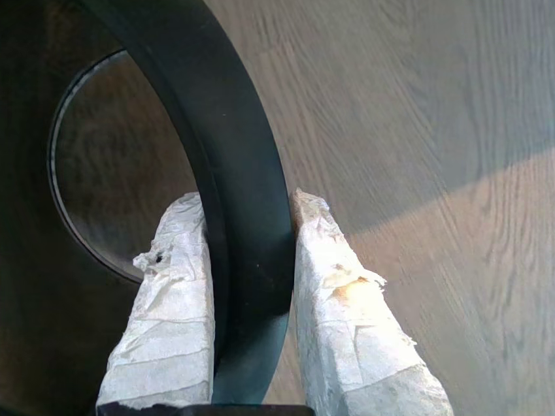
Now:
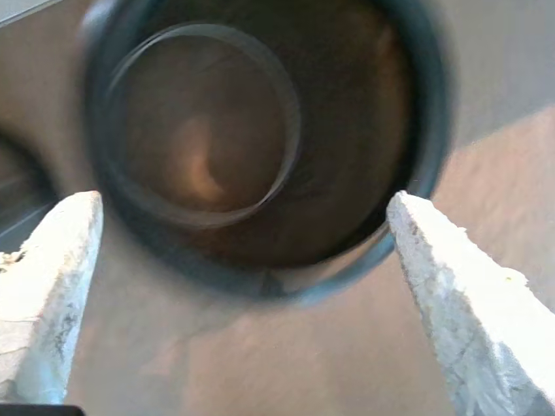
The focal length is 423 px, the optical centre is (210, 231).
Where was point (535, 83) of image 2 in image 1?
out of view
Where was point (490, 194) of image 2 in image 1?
[514, 235]
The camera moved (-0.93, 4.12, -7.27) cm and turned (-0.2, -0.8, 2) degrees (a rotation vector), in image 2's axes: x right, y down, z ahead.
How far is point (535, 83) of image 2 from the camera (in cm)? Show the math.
In image 1: out of view, so can't triangulate
Depth by eye: about 53.4 cm
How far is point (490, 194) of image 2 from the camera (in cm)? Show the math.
In image 1: (514, 235)
Lens distortion: small
Without the rotation = (514, 235) rotated by (0.2, 0.8, -2) degrees = (523, 223)
Shift in x = 523 - 490 = 33 px
Pixels from centre = 523 - 210 = 313 px
Depth = (focal length * move right - pixels from centre * move ahead) / shift = (423 * (-0.93) - 313 * (-7.27)) / 33 = (-393.39 - (-2275.51)) / 33 = 1882.12 / 33 = 57.0 cm
